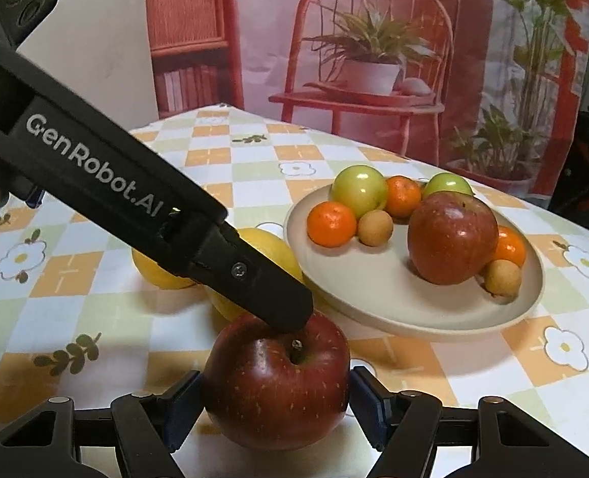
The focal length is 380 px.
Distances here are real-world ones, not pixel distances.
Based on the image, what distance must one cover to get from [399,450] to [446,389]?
14.0 cm

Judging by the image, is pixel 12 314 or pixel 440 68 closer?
pixel 12 314

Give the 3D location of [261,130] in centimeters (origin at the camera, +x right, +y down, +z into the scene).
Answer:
(-4.8, -16.3, 54.9)

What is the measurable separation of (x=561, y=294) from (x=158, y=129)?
58.1 centimetres

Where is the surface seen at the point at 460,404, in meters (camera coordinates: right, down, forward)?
(0.091, 0.086, 0.175)

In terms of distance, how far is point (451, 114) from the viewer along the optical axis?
0.942 m

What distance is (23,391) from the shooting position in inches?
6.68

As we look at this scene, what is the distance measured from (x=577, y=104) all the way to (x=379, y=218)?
113.5 cm

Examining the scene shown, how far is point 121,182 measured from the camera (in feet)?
0.228

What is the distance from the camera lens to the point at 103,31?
0.977 metres

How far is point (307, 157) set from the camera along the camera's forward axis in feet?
1.489

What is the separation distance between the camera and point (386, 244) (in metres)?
0.292

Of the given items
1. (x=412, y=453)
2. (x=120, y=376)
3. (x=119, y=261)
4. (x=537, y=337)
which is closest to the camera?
(x=412, y=453)

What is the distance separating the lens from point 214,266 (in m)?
0.099

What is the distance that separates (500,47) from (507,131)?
10.14 inches

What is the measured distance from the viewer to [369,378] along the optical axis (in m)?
0.120

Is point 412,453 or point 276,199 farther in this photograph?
point 276,199

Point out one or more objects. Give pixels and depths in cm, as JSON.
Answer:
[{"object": "dark red apple", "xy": [279, 390], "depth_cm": 11.5}, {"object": "beige plate", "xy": [396, 288], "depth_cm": 25.0}]
